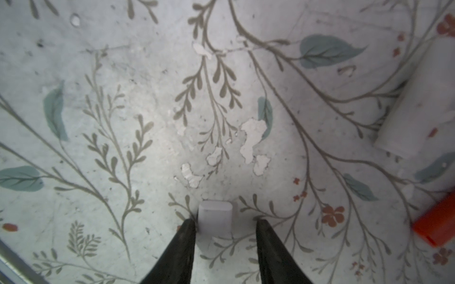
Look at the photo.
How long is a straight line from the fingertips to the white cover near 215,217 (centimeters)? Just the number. 1.1
